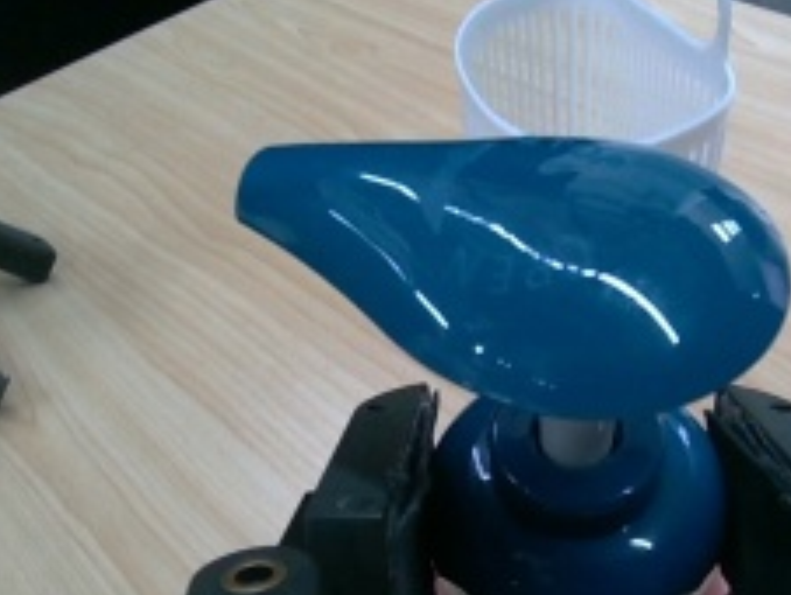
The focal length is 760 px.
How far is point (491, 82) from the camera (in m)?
0.352
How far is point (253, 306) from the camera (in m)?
0.368
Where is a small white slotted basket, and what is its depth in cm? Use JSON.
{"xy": [575, 64], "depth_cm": 37.0}
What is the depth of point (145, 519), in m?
0.298
